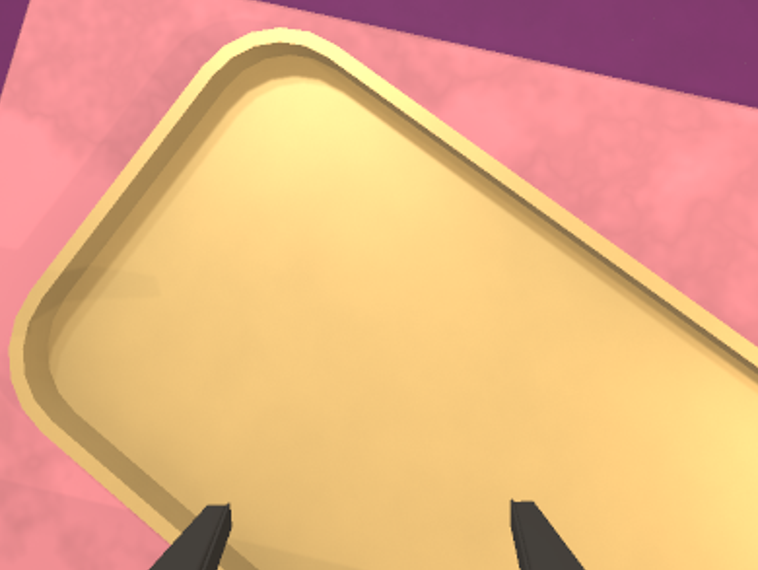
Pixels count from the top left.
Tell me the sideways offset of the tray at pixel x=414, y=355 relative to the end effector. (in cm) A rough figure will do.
1 centimetre to the right or so.
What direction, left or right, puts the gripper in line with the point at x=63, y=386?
Left.
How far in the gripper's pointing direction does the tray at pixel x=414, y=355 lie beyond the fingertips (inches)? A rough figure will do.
5 inches along the approach axis.
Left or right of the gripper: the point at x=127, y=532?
Left, as far as I can tell.
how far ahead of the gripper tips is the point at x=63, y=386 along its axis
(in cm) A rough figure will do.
13 centimetres in the pointing direction.
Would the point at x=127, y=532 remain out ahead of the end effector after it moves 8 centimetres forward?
Yes
